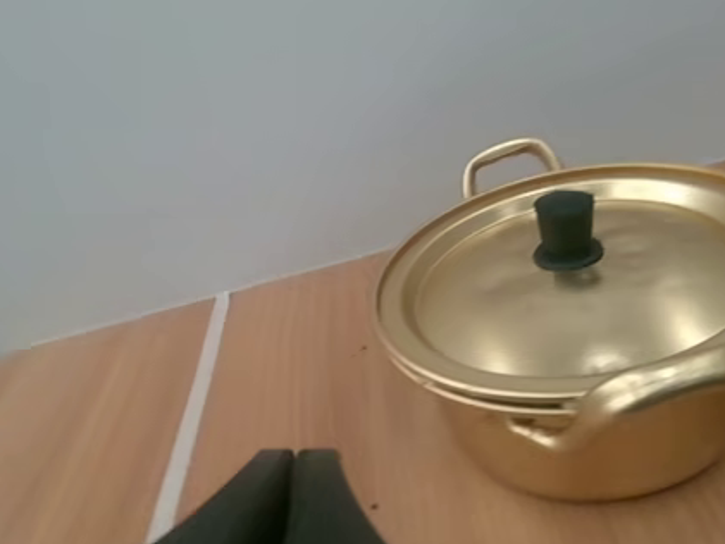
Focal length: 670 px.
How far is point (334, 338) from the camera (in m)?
0.418
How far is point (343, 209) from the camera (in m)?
0.478
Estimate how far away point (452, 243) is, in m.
0.322
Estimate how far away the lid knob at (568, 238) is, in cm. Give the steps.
True size ≈ 3.0 cm
Edges: (568, 191), (568, 269)
Size in the image = 269 - 191 = 78 px
Distance from the camera = focal length · true size / size in the image = 670 · 3.0 / 78 = 25.8 cm
